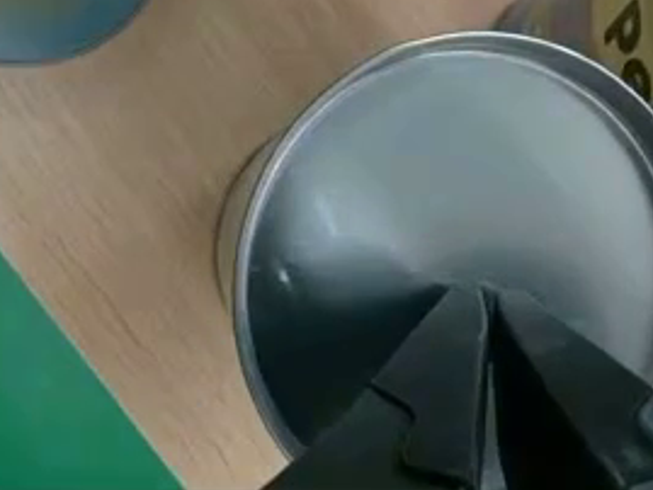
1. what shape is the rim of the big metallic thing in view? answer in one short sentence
its rim is round.
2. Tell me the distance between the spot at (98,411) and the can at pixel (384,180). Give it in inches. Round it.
The Euclidean distance from the spot at (98,411) to the can at pixel (384,180) measures 10 inches.
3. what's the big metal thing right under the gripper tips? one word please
can
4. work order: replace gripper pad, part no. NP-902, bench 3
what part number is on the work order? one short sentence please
the part number is NP-902.
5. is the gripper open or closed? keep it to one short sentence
the gripper looks closed.
